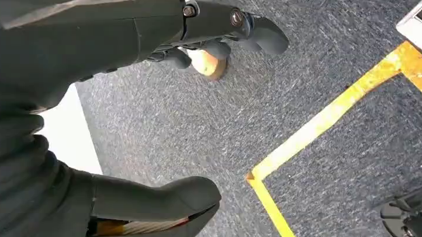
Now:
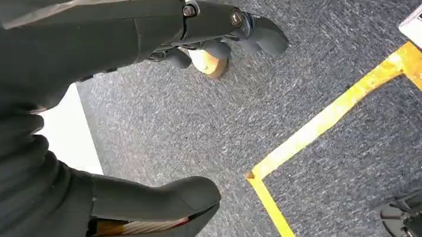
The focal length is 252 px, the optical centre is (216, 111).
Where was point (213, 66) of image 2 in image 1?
[212, 68]
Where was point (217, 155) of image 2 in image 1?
[217, 156]
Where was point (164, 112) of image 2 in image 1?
[164, 114]
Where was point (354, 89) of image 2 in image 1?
[353, 88]
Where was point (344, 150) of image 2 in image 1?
[343, 150]
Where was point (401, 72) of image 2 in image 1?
[399, 71]
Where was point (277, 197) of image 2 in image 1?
[277, 198]
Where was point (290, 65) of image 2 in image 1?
[288, 65]
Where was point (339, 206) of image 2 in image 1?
[339, 206]
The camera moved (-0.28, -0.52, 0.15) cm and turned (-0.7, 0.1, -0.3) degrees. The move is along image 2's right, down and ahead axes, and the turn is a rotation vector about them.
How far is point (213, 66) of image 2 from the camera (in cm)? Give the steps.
In image 1: (212, 68)
Lens distortion: small
Corrected for the turn = (212, 68) rotated by (0.7, -0.1, 0.3) degrees = (212, 65)
Parallax in x = 212 − 213 = -1 px, too small to triangulate
Estimated depth ≈ 76.5 cm
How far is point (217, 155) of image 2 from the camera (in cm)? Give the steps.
In image 1: (217, 156)
Lens distortion: small
Corrected for the turn = (217, 156) rotated by (0.7, -0.1, 0.3) degrees = (216, 153)
Parallax in y = 153 − 155 = -2 px, too small to triangulate
Estimated depth ≈ 83.3 cm
